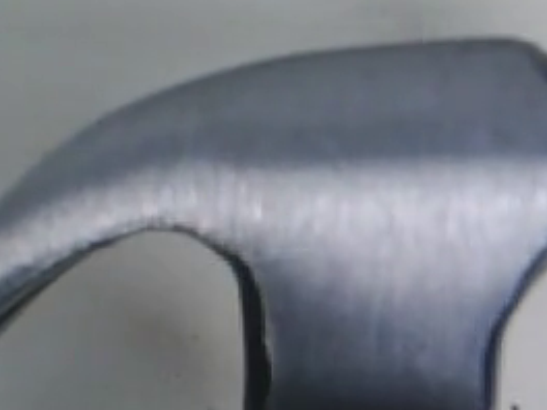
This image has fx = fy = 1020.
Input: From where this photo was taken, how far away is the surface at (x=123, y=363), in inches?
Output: About 6.3 inches.
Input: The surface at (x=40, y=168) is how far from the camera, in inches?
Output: About 3.9 inches.
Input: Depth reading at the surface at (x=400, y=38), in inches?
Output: About 5.9 inches.
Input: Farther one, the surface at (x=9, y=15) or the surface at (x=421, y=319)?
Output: The surface at (x=9, y=15).
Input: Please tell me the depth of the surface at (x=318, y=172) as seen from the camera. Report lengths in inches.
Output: About 3.7 inches.
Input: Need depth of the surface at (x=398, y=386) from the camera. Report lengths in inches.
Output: About 3.8 inches.
